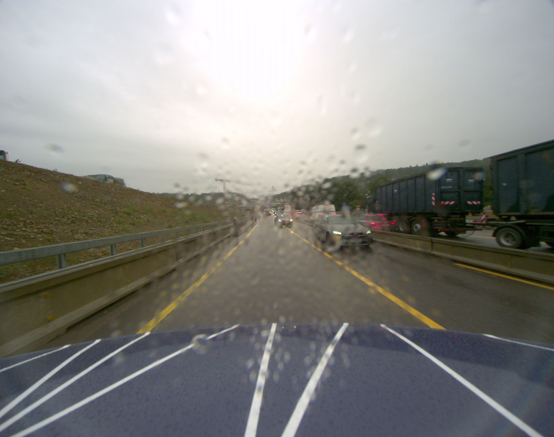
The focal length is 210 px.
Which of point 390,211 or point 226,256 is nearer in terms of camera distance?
point 226,256

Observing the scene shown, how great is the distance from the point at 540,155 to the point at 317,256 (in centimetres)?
799

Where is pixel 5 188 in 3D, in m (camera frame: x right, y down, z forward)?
(-12.13, -1.32, 9.30)

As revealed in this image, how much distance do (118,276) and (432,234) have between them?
13985 millimetres

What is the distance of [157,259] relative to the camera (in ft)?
18.4

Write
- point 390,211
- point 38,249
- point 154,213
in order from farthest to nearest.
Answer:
1. point 154,213
2. point 390,211
3. point 38,249

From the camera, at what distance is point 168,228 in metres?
16.8

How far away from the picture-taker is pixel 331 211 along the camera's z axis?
24.7 m

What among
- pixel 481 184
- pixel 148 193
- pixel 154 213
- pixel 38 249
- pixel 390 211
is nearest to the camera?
pixel 38 249

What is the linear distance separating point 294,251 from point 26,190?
13432mm

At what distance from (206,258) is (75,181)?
14374mm

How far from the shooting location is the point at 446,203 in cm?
1079

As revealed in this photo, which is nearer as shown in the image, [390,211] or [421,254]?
[421,254]

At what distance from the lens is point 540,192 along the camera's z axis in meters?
7.08

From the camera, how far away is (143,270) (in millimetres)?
4881

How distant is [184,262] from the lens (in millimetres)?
7055

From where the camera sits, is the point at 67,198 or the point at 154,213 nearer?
the point at 67,198

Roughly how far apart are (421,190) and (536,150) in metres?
5.34

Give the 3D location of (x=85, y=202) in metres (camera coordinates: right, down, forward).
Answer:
(-12.01, -1.03, 13.13)

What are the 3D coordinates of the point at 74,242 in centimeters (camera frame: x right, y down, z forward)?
(-794, 95, 819)

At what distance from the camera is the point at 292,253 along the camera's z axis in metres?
8.83

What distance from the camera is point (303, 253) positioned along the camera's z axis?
8624mm

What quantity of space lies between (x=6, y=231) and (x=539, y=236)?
1791cm
